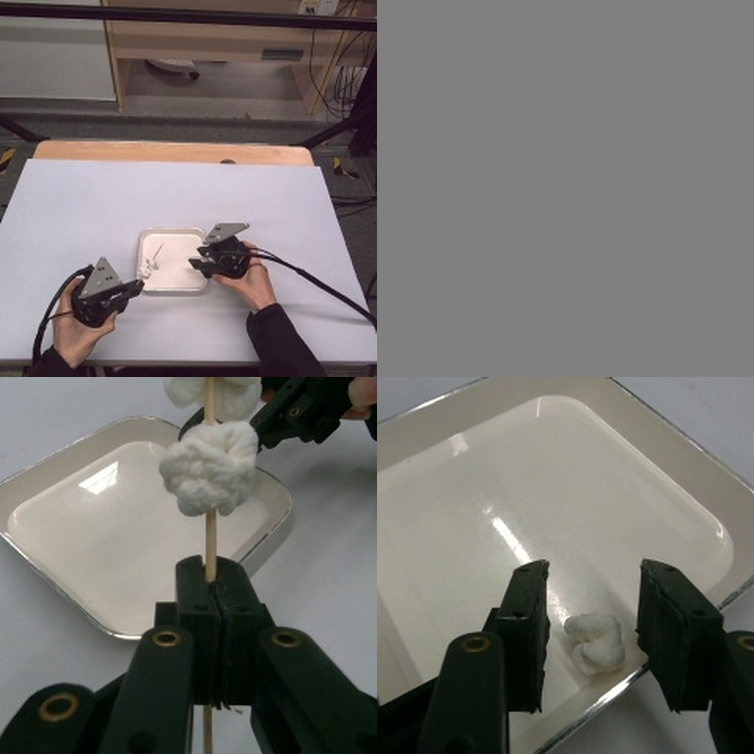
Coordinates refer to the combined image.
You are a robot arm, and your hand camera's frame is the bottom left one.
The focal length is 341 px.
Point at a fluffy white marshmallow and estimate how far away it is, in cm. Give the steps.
Position in the image: (211, 465)
Edges: (178, 503), (253, 427)
Size in pixels = sqrt((253 - 178)^2 + (503 - 427)^2) = 107 px
Physical size: about 2.8 cm
Distance from the camera = focal length * physical size / size in pixels = 341 * 2.8 / 107 = 8.9 cm
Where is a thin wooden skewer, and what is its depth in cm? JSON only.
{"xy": [211, 539], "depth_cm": 9.7}
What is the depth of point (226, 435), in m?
0.09
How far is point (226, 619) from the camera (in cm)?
7.8
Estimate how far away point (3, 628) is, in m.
0.17
